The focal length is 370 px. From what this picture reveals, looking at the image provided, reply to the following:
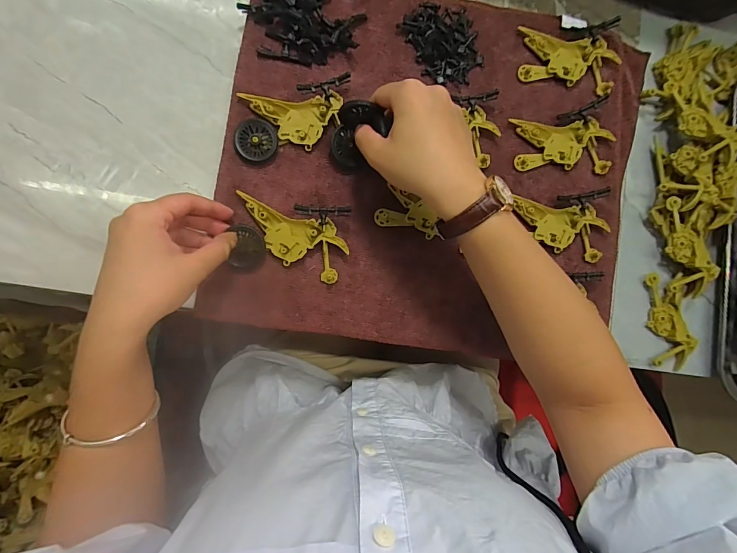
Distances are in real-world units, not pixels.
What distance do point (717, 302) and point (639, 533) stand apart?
0.992 feet

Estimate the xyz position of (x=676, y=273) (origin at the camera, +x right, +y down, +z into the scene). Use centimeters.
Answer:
(31.5, -0.3, 38.3)

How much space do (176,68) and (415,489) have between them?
388 mm

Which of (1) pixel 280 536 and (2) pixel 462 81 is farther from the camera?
(2) pixel 462 81

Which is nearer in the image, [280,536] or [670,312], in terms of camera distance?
[280,536]

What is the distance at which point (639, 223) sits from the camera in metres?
0.39

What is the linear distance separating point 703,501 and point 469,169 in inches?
8.80

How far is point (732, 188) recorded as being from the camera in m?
0.35

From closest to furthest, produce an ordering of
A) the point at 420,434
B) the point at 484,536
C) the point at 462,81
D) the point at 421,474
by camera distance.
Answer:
the point at 484,536 → the point at 421,474 → the point at 420,434 → the point at 462,81

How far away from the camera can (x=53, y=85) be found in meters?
0.32

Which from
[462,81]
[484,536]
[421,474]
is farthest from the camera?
[462,81]

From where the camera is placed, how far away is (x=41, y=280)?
318 mm

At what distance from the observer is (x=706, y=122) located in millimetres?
357

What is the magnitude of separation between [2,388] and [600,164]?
0.79 m

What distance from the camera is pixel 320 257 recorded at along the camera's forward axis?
0.34m

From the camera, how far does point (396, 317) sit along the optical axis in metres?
0.35

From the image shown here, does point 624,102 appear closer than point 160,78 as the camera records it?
No

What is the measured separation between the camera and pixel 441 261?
0.35 m

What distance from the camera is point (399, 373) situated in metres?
0.43

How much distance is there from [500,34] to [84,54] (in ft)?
1.25

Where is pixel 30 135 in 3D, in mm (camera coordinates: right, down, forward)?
(-291, -121, 322)

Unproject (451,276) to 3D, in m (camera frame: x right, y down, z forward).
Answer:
(0.079, 0.000, 0.356)

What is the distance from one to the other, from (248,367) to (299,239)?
0.19 meters
